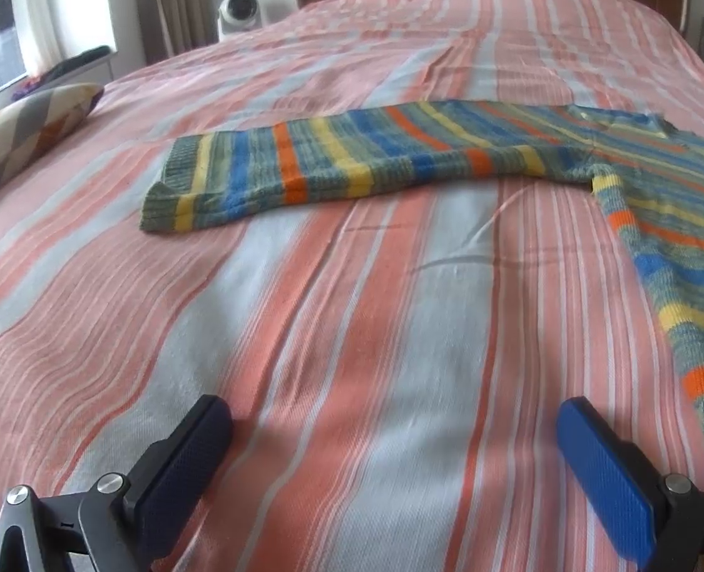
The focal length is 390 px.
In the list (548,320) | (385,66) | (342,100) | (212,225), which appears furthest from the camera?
(385,66)

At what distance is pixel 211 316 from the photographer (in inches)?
5.09

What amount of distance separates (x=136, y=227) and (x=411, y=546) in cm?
18.4

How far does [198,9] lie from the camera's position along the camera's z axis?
5.552 feet

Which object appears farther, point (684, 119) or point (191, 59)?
point (191, 59)

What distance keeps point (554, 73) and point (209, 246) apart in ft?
1.632

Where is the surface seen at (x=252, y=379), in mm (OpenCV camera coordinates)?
(-30, 27, 110)

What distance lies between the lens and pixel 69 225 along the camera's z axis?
0.190 metres

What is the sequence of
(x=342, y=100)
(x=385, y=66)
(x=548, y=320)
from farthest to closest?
(x=385, y=66)
(x=342, y=100)
(x=548, y=320)

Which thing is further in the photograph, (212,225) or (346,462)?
(212,225)

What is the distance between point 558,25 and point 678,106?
2.720 feet

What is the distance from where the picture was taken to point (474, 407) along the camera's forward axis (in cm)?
9.7

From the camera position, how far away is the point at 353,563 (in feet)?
0.234

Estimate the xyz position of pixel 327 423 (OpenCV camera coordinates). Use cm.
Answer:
(-0.7, 3.6, 9.9)

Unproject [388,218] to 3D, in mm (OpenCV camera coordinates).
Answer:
(15, -29, 161)

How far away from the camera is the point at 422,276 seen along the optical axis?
0.444 feet

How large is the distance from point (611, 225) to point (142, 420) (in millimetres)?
194

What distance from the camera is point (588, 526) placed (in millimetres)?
68

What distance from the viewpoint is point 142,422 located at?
0.328 ft

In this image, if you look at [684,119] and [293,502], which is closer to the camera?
[293,502]

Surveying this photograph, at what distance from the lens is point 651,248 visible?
121 millimetres

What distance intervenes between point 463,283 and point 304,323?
56 mm

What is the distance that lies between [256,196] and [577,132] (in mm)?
226
